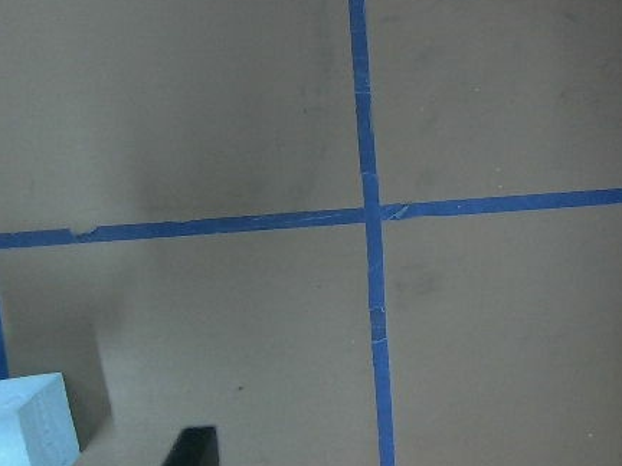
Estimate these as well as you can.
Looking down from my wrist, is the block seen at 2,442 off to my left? Yes.
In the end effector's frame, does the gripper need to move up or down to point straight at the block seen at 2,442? down
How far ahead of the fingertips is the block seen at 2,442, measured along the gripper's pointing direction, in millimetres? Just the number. 202
